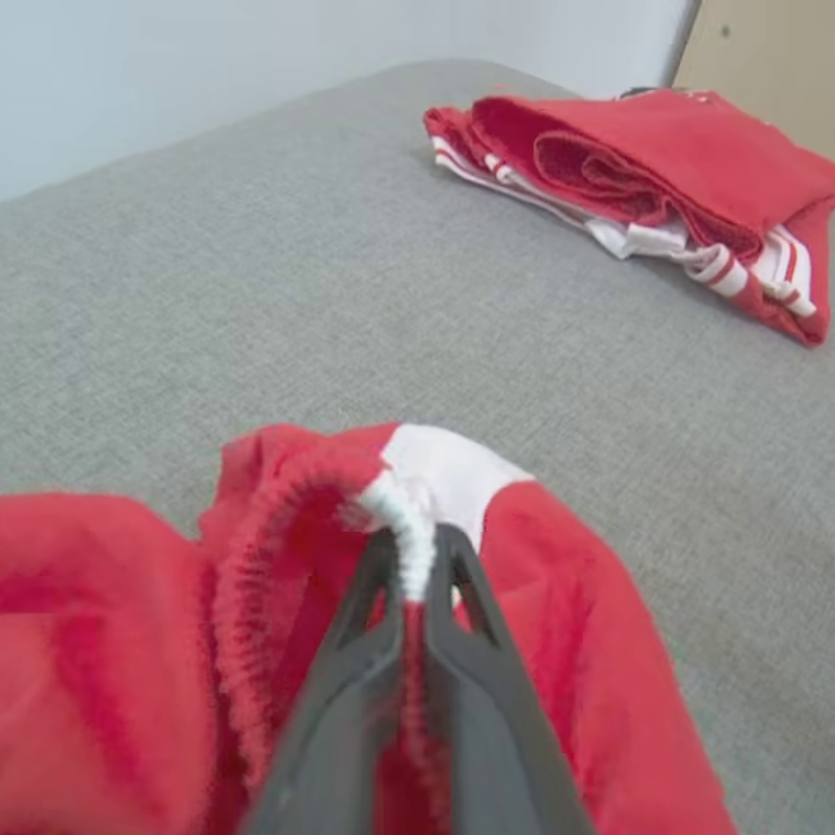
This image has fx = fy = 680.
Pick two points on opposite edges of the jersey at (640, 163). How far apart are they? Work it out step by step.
Physical span ~ 17.0 cm
Edges: (494, 96), (830, 251)
Span in pixels = sqrt((830 - 494)**2 + (251 - 96)**2) = 370 px
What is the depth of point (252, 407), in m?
0.201
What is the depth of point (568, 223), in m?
0.298
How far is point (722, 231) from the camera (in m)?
0.269
